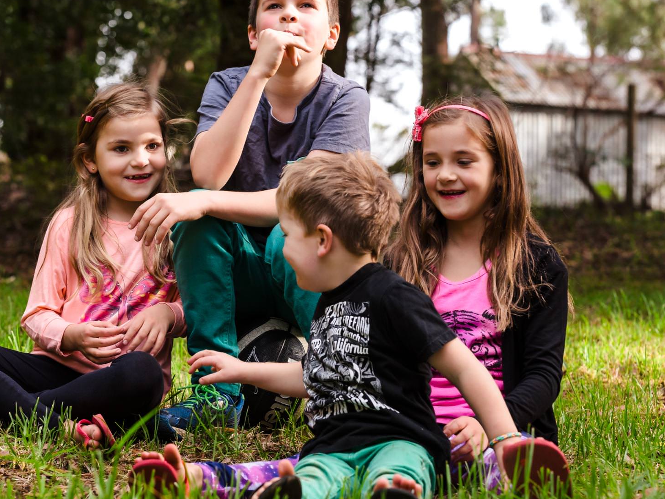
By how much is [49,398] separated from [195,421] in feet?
1.46

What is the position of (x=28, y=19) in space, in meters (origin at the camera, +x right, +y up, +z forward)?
(-4.04, 3.05, 11.11)

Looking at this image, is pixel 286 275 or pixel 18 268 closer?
pixel 286 275

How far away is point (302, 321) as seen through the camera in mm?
2610

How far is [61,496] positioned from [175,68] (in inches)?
346

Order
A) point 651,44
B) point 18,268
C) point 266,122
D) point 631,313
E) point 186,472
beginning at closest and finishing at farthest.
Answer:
point 186,472 < point 266,122 < point 631,313 < point 18,268 < point 651,44

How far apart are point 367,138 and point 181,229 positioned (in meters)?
0.70

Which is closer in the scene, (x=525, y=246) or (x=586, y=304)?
(x=525, y=246)

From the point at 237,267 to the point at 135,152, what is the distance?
1.79ft

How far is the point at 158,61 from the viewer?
574 inches

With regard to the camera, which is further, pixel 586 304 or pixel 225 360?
pixel 586 304

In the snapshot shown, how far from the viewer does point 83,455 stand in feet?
7.45

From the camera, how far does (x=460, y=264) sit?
2616 millimetres

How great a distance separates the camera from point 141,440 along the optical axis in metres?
2.54

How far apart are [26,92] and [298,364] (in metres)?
8.87

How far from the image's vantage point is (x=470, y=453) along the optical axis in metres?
2.10

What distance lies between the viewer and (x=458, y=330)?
8.10 ft

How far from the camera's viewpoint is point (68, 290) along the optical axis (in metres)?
2.79

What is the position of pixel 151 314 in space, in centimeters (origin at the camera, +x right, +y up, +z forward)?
(-57, -20, 266)

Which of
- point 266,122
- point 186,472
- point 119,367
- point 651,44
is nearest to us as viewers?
point 186,472

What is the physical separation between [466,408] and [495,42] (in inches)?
270

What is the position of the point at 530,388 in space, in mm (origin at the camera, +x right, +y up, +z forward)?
(518, -363, 2261)

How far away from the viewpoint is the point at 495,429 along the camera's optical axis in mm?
1967
